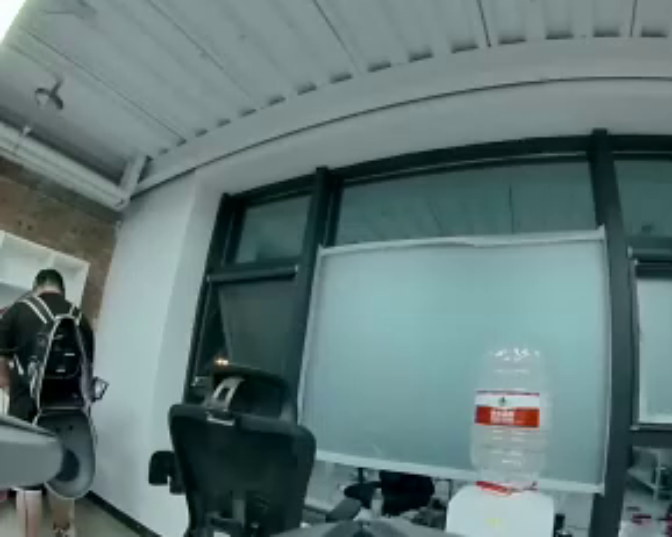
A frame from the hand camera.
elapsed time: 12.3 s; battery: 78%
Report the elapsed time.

The elapsed time is 12.3 s.

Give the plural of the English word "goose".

Geese

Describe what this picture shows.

An indoor room with a black office chair, a large upside-down clear water bottle on a white base, a pale panel in front of dark-framed windows, and a person wearing a backpack on the left.

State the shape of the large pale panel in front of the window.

The panel is roughly rectangular.

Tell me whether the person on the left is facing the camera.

No, the person has their back to the camera.

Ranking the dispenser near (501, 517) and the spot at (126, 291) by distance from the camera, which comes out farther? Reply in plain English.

Between the spot at (126, 291) and the dispenser near (501, 517), the one that lies farther from the camera is the spot at (126, 291).

